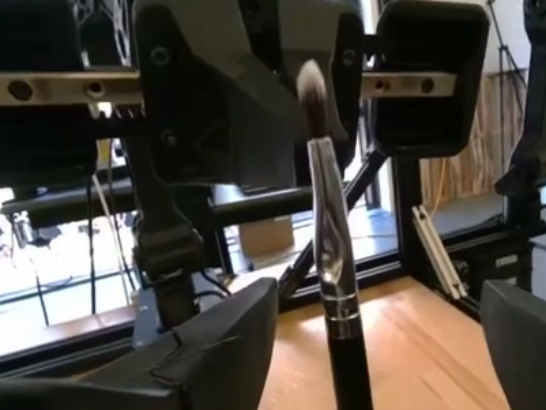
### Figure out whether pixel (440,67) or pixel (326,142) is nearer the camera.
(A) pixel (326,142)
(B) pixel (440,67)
A

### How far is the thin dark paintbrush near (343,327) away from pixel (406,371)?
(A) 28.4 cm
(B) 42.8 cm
B

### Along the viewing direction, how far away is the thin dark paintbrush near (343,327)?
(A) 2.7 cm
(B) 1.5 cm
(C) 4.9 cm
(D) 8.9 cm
D

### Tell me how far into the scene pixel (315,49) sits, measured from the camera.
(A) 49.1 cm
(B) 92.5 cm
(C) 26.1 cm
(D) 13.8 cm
D

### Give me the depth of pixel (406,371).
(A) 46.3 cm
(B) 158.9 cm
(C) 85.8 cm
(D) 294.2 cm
A

